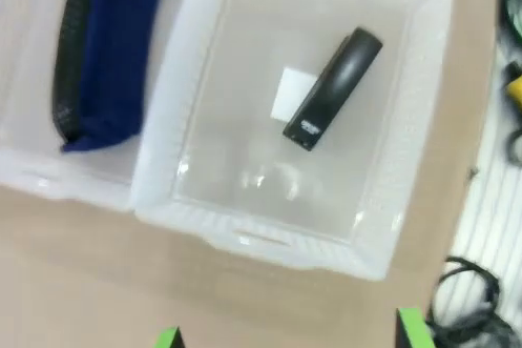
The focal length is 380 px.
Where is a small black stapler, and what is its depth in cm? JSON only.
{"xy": [332, 88], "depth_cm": 30.2}
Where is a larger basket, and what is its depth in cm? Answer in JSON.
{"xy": [408, 121], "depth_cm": 31.1}
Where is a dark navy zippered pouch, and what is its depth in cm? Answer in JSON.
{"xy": [113, 47], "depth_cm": 29.8}
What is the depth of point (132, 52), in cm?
32.3
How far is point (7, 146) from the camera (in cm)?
36.0
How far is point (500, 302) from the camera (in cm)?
51.0
